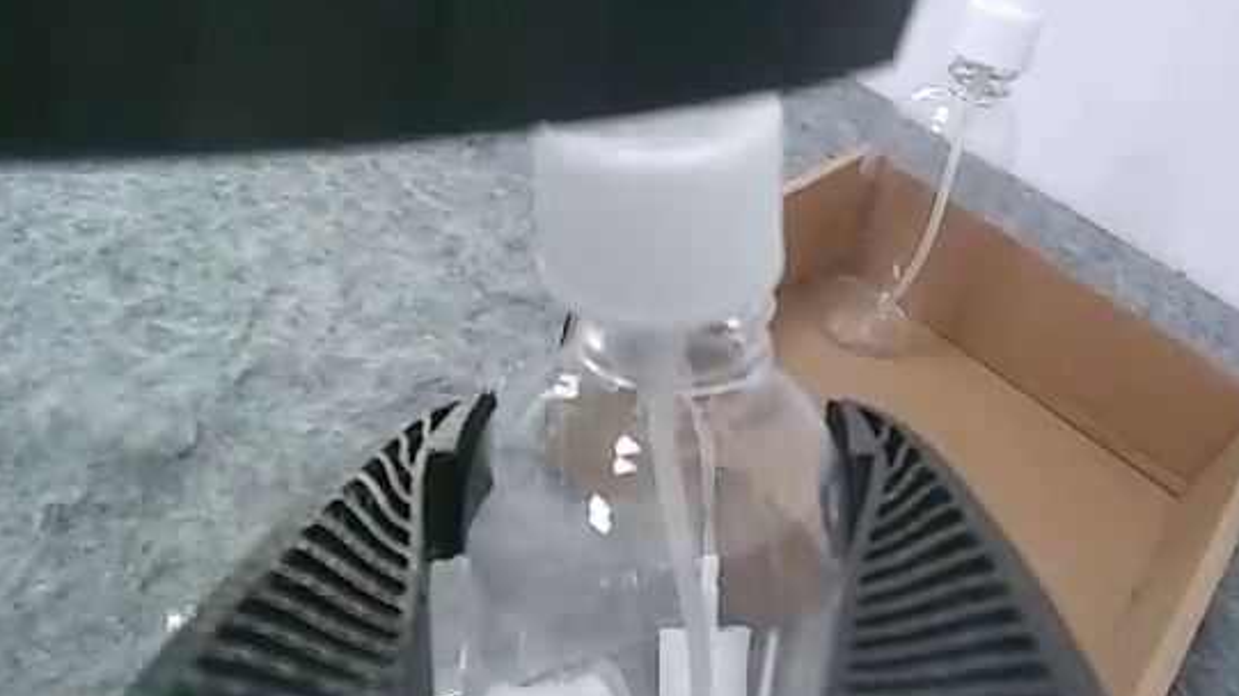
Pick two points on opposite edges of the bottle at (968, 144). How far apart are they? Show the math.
Real size ≈ 3.3 cm
Edge pixels: (908, 118), (1009, 162)
Apparent size = √((1009 - 908)² + (162 - 118)²) = 110 px
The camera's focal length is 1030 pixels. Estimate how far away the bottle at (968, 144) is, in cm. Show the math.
Depth = focal length × real size / apparent size = 1030 × 3.3 / 110 = 30.9 cm
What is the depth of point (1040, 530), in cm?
30.8
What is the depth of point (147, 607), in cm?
22.3
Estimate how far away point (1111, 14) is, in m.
0.449
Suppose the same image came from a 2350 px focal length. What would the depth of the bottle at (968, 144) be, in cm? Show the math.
Depth = focal length × real size / apparent size = 2350 × 3.3 / 110 = 70.5 cm
